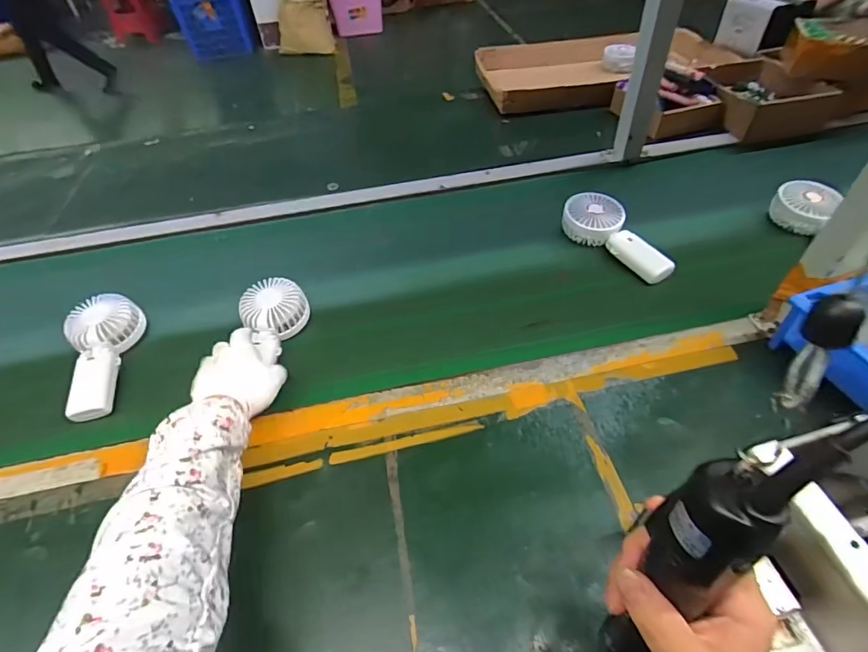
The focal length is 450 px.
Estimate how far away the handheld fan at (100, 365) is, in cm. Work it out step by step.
Edges: (119, 294), (66, 418)
Actual size: about 17.6 cm
Size in pixels = sqrt((119 - 66)^2 + (418 - 294)^2) = 135 px
Depth = focal length * actual size / size in pixels = 450 * 17.6 / 135 = 58.7 cm
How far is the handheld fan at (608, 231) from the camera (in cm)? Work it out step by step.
Edges: (564, 203), (675, 266)
Actual size: about 19.3 cm
Size in pixels = sqrt((675 - 564)^2 + (266 - 203)^2) = 128 px
Depth = focal length * actual size / size in pixels = 450 * 19.3 / 128 = 67.9 cm
